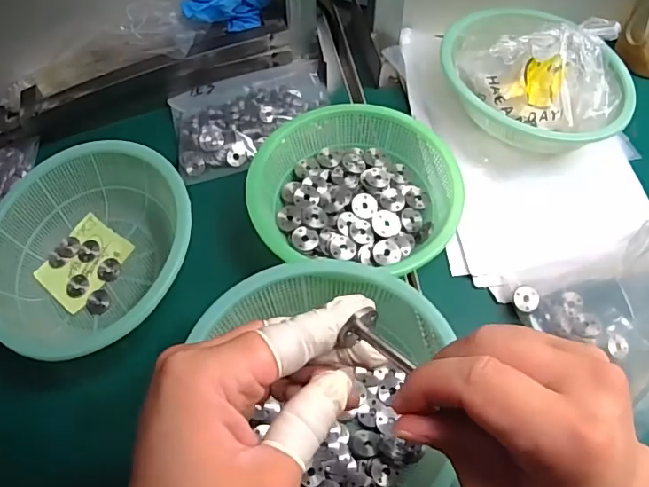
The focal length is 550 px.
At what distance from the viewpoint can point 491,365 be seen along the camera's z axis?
0.596ft

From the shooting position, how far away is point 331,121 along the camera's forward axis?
1.589 feet

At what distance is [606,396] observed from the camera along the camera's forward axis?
0.551 feet

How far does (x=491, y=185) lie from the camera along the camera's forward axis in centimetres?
47.5

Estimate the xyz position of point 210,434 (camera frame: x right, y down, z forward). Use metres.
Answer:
(-0.043, 0.069, 0.187)

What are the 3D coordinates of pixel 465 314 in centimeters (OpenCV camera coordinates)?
(10.9, 5.4, 41.2)

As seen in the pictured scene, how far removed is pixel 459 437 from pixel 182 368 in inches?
4.31

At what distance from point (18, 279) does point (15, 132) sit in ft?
0.547

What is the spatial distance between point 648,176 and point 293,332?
0.452m

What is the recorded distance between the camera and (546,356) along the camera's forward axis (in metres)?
0.185

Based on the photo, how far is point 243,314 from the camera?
14.60 inches

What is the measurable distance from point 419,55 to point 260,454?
46.5 cm

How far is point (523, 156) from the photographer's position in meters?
0.492

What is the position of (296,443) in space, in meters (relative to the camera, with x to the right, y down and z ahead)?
(-0.012, 0.078, 0.203)

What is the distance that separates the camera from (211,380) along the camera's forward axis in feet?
0.633

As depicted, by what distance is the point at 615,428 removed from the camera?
16.5 cm
